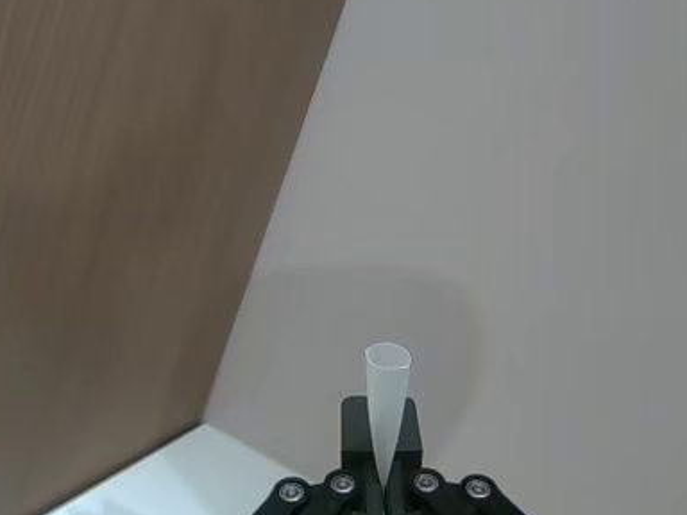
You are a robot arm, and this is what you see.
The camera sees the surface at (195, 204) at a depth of 23.7 inches.
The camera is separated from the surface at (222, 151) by 23.8 inches.
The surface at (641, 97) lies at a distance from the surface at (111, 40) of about 17.2 inches.
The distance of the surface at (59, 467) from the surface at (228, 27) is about 14.9 inches.
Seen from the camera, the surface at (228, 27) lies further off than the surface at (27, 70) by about 6.1 inches.
